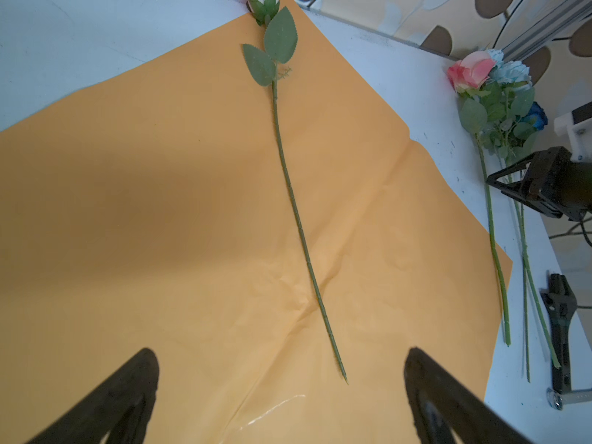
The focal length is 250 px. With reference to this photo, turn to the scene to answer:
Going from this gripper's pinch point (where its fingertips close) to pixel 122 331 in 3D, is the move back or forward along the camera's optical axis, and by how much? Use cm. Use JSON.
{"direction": "forward", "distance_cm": 9.5}

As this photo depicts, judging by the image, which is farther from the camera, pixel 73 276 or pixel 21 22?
pixel 21 22

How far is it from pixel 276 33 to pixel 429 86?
33.3cm

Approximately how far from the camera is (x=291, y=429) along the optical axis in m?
0.226

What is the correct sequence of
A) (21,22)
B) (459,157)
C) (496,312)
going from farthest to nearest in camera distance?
(459,157) > (496,312) > (21,22)

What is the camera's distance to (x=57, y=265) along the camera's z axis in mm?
181

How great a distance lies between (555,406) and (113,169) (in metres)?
0.661

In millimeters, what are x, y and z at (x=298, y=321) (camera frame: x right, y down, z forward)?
(2, 95, 254)

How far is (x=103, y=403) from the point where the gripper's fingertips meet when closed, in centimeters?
5.5

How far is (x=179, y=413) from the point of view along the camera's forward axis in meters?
0.192

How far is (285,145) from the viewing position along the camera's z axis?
0.303 meters

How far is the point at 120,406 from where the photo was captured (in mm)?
70

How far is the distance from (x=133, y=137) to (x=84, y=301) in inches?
5.58

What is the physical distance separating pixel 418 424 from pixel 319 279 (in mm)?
190

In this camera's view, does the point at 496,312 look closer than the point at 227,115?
No

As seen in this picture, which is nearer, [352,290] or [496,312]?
[352,290]

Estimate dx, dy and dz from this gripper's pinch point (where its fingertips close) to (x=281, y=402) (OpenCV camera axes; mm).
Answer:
(-8, 105, 134)

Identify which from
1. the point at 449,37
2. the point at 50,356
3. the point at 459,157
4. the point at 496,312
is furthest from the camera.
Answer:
the point at 449,37

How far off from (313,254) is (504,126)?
1.669ft

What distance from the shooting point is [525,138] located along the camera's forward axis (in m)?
0.531

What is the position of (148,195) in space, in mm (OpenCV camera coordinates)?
(-138, -23, 222)

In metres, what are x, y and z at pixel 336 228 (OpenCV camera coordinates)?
(0.048, 0.007, 0.305)

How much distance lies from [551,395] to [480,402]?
0.514m

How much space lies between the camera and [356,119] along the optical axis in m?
0.371

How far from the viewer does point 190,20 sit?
29.0 centimetres

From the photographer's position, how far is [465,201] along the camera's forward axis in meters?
0.441

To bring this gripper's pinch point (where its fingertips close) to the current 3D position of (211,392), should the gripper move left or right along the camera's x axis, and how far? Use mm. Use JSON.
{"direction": "left", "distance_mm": 66}
